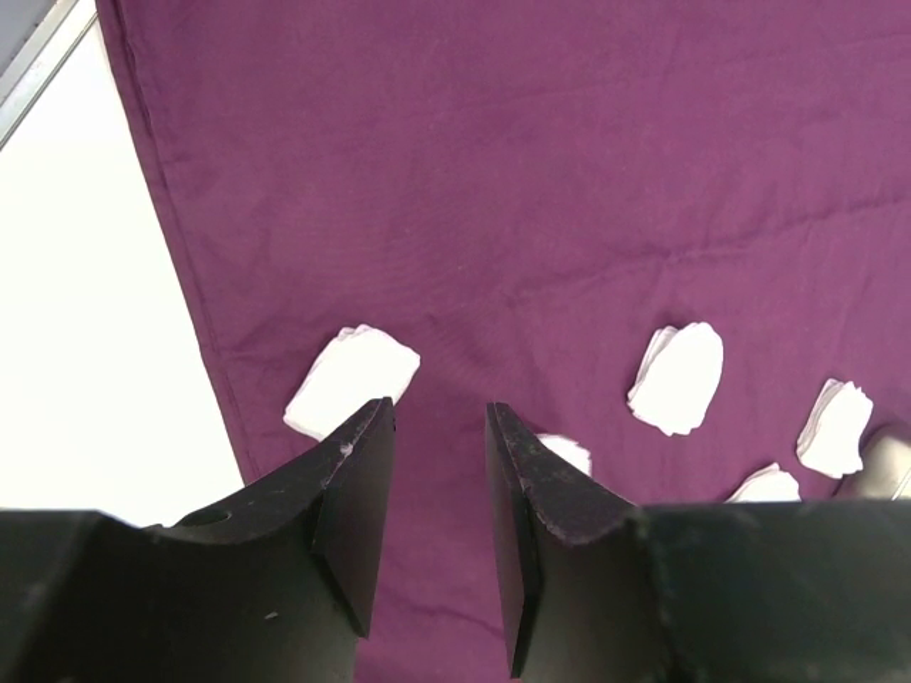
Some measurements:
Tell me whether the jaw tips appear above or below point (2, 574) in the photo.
above
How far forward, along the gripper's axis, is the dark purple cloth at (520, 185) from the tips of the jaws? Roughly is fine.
22 centimeters
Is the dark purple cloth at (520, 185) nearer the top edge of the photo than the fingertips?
yes
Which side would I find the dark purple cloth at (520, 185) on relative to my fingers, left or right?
right
